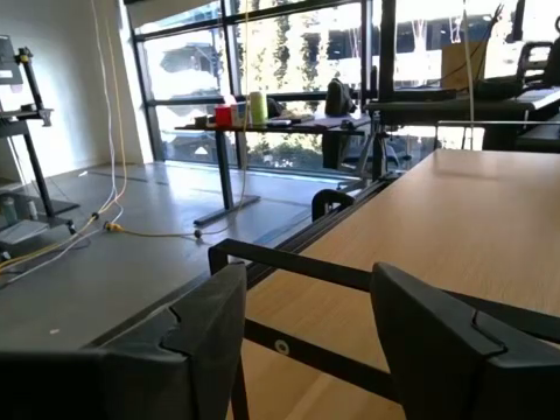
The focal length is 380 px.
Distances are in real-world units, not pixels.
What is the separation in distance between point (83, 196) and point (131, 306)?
2074 mm

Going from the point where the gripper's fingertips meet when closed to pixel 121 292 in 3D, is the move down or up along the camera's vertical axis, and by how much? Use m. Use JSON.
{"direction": "down", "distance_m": 0.400}

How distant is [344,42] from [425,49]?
68.0cm

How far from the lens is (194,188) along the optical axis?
11.401ft

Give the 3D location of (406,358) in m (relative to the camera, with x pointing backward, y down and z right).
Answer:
(-0.083, 0.033, 0.028)

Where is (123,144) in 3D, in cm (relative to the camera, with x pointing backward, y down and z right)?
(-435.8, -76.4, -182.4)

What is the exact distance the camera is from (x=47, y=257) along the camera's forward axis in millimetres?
2344

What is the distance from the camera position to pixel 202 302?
0.077 meters

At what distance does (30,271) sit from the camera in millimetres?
2192

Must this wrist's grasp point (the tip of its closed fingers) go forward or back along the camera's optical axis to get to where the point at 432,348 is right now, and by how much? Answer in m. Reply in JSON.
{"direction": "back", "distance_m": 0.037}

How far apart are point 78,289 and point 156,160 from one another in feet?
9.221

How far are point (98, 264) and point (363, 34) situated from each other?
8.423ft

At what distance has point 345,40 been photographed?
3.130 metres

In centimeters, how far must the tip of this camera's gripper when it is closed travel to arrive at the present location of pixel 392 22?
113.4

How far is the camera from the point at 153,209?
9.977ft

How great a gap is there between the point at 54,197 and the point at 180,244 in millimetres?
1785

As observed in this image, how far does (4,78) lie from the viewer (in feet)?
7.844

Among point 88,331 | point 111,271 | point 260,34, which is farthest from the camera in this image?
point 260,34

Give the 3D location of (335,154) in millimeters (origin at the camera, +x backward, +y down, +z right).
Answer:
(-2518, -368, 367)

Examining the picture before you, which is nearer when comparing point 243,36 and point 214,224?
point 214,224

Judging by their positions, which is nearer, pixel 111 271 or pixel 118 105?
pixel 111 271

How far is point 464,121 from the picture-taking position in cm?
94.6

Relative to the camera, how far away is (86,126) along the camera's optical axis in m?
4.129

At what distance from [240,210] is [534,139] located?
219.4 centimetres

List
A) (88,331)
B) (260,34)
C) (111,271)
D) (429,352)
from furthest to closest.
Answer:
(260,34)
(111,271)
(88,331)
(429,352)

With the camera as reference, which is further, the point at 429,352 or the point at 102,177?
the point at 102,177

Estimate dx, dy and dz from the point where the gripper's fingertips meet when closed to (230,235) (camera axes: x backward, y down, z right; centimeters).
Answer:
(-236.3, 14.5, -33.5)
